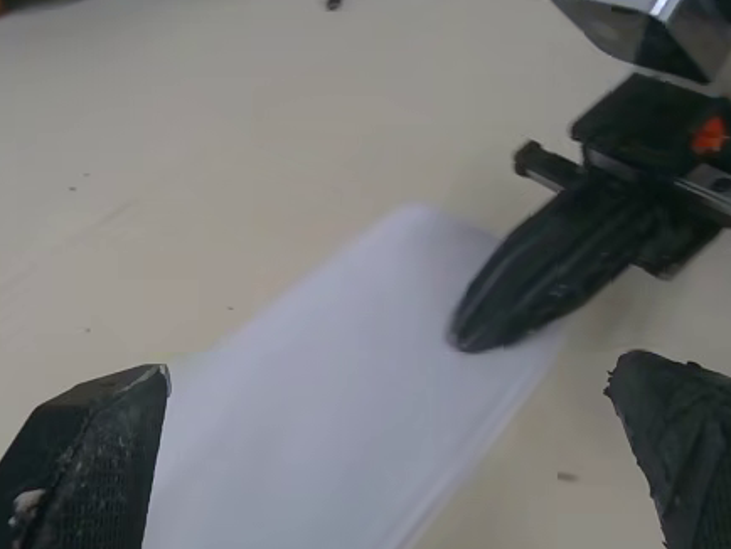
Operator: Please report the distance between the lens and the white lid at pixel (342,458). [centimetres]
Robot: Its depth is about 21.7 centimetres.
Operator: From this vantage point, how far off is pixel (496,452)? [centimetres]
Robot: Roughly 22.4 centimetres from the viewpoint.
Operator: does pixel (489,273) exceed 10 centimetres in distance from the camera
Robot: yes
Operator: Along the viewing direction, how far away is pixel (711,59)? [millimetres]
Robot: Roughly 195 millimetres.
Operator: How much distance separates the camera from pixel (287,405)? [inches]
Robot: Somewhere near 9.1 inches.
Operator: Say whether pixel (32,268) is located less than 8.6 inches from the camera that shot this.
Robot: no
